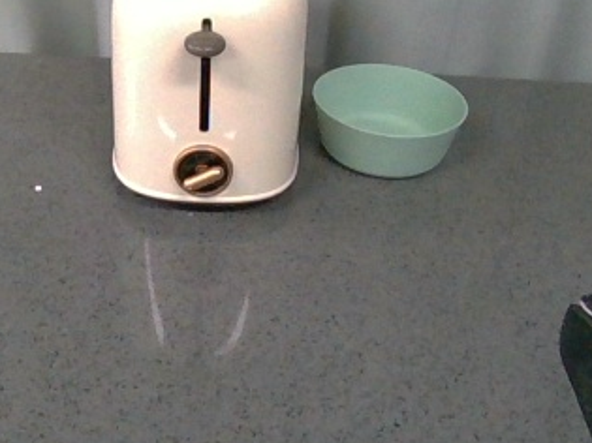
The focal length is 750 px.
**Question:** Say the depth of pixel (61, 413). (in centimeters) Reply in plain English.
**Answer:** From the viewpoint of this photo, pixel (61, 413) is 38 cm away.

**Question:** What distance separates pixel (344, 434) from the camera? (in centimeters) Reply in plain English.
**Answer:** Pixel (344, 434) appears at a camera distance of 39 cm.

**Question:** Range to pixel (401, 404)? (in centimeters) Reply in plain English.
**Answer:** Pixel (401, 404) sits 41 cm from the camera.

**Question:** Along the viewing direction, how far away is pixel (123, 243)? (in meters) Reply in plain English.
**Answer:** Relative to the camera, pixel (123, 243) sits at a depth of 0.50 m.

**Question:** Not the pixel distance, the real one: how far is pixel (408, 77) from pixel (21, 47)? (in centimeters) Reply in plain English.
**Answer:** The distance separating pixel (408, 77) and pixel (21, 47) is roughly 39 cm.

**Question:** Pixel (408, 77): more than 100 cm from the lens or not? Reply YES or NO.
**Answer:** NO

